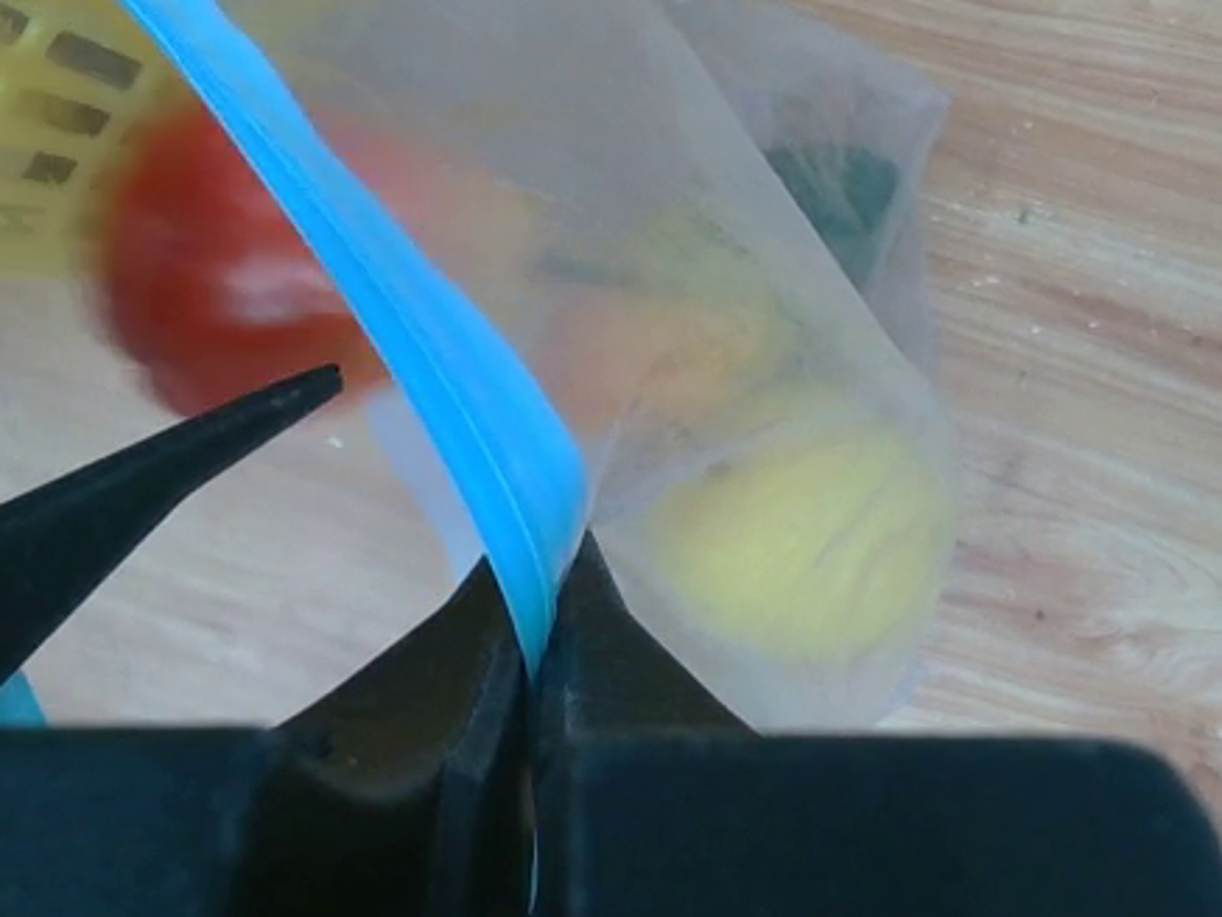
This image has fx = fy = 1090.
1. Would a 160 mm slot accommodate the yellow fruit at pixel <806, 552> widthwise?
yes
